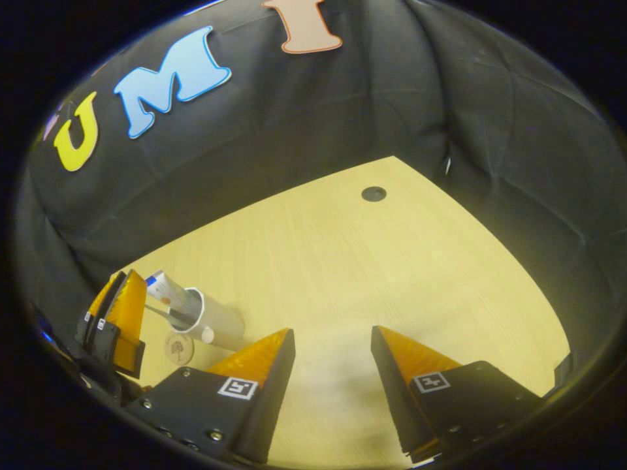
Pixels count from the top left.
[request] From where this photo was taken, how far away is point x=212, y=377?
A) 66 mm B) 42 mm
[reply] A
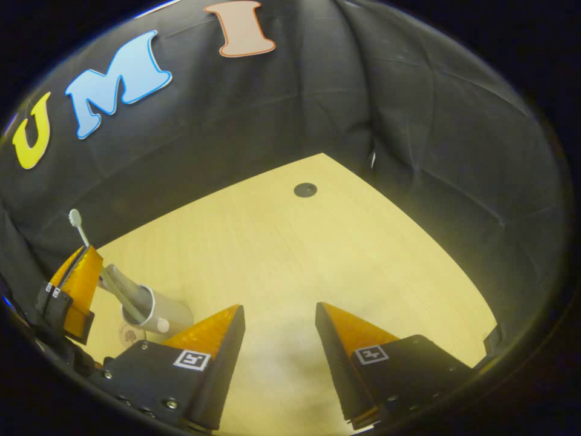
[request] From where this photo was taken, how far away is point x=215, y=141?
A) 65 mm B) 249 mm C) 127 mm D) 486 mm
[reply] D
